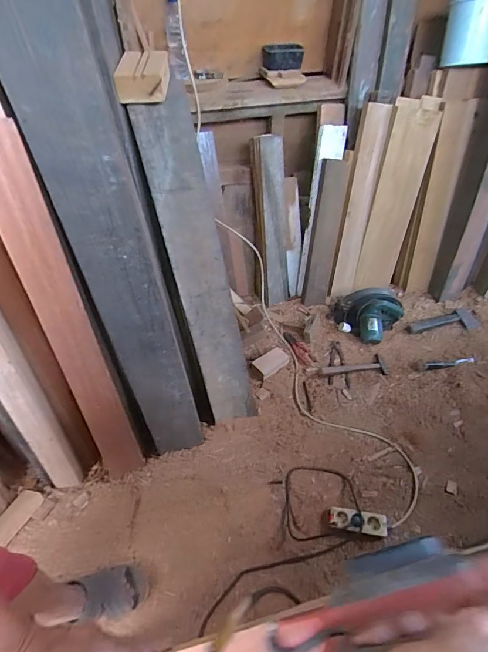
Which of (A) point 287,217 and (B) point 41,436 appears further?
(A) point 287,217

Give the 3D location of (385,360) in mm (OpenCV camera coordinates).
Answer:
(560, 136, 1406)

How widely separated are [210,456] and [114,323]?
0.567 m

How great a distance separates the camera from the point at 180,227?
3.189 ft

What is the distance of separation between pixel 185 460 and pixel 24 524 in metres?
0.475

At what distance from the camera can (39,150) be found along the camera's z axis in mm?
615

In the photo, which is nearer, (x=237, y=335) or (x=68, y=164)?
(x=68, y=164)

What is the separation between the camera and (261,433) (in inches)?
47.61

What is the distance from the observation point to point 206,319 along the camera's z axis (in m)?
1.088

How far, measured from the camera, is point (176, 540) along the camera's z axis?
1033 mm

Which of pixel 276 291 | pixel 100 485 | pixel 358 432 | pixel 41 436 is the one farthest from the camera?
pixel 276 291

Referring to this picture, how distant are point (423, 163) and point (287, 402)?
118.5cm

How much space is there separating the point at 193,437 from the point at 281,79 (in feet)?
4.304

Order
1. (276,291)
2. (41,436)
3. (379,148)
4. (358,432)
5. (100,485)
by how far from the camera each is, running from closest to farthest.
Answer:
(41,436), (100,485), (358,432), (379,148), (276,291)

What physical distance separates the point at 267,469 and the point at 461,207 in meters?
1.483

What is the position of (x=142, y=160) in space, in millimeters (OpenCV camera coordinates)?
(-251, -410, 880)

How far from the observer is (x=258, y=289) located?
5.305 ft

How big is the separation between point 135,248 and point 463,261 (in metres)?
1.619

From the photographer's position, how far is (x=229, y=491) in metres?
1.117

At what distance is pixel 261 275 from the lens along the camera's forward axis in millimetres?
1570

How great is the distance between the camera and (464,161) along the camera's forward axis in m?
1.540

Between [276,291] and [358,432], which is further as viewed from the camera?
[276,291]

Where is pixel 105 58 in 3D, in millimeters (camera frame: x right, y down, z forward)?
(-284, -548, 727)
